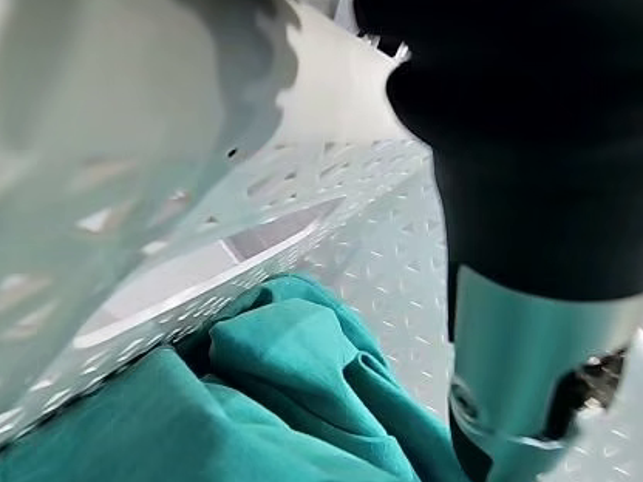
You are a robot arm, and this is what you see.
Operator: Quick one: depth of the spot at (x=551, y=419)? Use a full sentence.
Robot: From where the picture was taken, the spot at (x=551, y=419) is about 8.0 cm away.
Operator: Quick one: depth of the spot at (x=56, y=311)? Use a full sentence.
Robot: From where the picture was taken, the spot at (x=56, y=311) is about 6.7 cm away.
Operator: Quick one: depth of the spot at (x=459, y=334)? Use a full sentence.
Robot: From where the picture was taken, the spot at (x=459, y=334) is about 8.2 cm away.
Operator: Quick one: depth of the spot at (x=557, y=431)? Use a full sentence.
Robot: From where the picture was taken, the spot at (x=557, y=431) is about 8.1 cm away.
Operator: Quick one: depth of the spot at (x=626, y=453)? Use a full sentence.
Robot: From where the picture was taken, the spot at (x=626, y=453) is about 20.7 cm away.
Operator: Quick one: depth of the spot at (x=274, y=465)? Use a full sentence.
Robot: From where the picture was taken, the spot at (x=274, y=465) is about 10.2 cm away.
